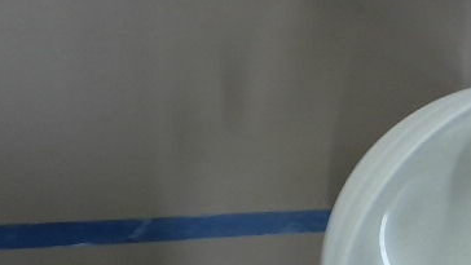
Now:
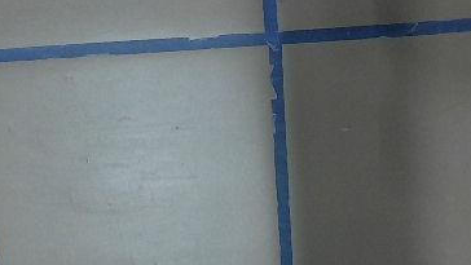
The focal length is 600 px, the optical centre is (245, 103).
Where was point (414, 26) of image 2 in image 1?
[143, 226]
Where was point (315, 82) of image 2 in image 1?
out of view
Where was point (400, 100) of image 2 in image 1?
out of view
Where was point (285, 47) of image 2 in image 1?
out of view
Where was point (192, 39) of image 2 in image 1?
out of view
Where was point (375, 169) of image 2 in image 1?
out of view
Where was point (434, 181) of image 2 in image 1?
out of view
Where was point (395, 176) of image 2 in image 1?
out of view
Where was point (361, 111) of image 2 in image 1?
out of view
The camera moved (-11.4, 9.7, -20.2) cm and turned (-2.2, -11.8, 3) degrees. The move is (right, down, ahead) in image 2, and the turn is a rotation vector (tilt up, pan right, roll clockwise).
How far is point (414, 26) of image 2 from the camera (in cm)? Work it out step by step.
In image 1: (143, 226)
Lens distortion: small
Corrected for the turn = (143, 226) rotated by (2.2, 11.8, -3) degrees = (274, 203)
Parallax in y = 203 - 26 = 177 px
Pixels from centre = 203 - 103 = 100 px
Depth = (focal length × move down - pixels from centre × move ahead) / parallax = (600 × 9.7 - 100 × (-20.2)) / 177 = (5820 - (-2020)) / 177 = 7840 / 177 = 44.3 cm
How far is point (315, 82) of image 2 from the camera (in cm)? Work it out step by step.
In image 1: out of view, so can't triangulate
Estimated depth ≈ 45.3 cm
